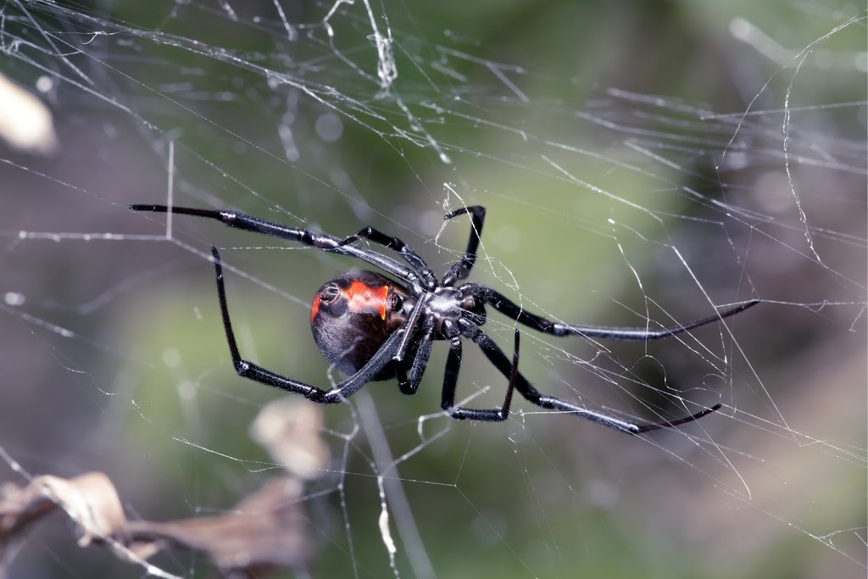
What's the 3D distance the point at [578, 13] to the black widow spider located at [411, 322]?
About 34 millimeters.
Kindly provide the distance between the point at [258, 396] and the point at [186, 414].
About 6 millimeters.
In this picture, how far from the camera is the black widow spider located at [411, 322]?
About 55 millimeters.
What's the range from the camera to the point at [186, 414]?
About 70 millimeters.
